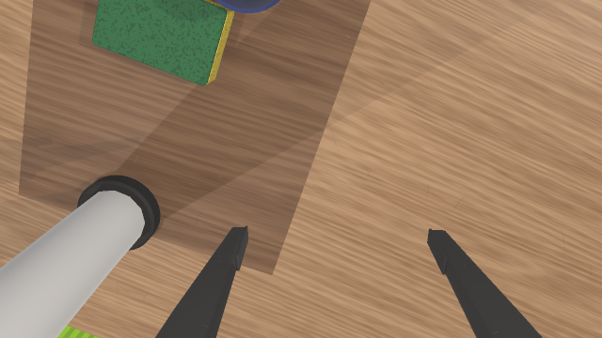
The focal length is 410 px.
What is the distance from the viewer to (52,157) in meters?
0.466

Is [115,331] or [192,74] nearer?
[192,74]

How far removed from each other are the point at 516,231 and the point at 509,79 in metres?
0.172

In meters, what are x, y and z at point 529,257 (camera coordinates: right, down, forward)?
(0.260, 0.101, 0.469)

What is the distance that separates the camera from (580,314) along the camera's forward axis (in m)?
0.491

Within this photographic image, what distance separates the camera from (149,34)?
0.376 meters

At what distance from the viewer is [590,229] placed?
17.79 inches

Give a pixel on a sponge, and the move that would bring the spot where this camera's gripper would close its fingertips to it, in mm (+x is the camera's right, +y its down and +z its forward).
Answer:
(166, 34), offset (-138, -151, 200)

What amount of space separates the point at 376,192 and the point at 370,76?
12.8cm

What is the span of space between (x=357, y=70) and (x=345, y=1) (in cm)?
6.6

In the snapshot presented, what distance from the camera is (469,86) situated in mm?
407

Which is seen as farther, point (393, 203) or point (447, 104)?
point (393, 203)

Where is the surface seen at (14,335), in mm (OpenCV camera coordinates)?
(-186, 108, 266)

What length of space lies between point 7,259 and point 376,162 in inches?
18.79

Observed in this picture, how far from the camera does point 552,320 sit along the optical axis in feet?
1.630

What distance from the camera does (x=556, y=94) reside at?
1.326 feet

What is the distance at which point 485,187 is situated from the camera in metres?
0.443

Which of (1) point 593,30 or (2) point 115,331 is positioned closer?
(1) point 593,30
